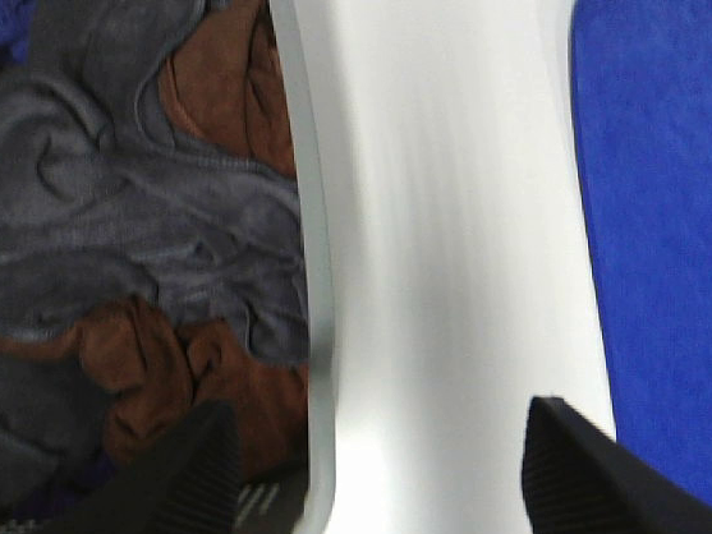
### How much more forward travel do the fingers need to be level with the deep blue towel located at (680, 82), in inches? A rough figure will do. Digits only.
14

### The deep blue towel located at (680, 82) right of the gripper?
Yes.

